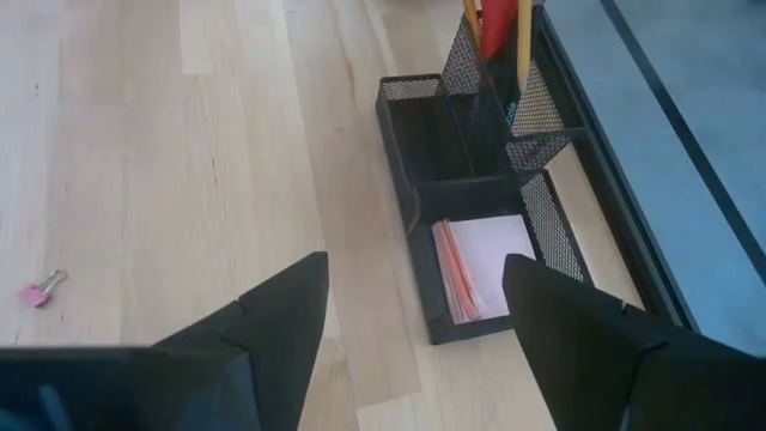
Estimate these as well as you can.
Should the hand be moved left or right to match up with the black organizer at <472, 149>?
Going by the photo, right.

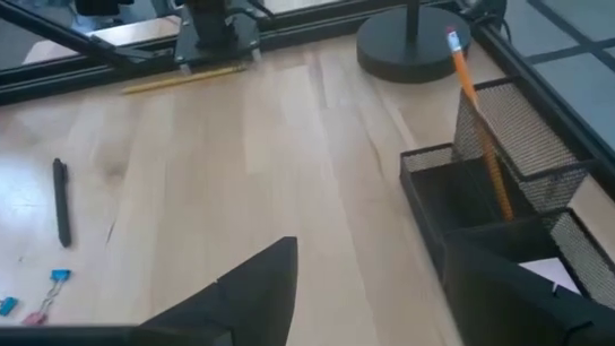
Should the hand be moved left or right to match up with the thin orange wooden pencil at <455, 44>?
Going by the photo, right.

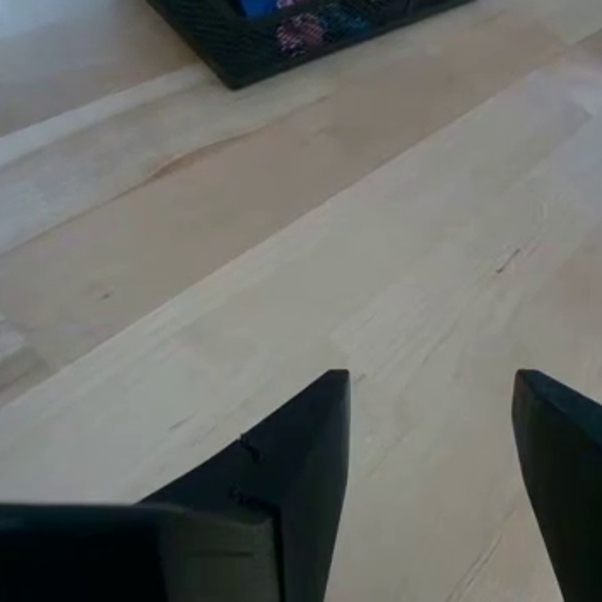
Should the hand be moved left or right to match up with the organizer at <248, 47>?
Going by the photo, left.

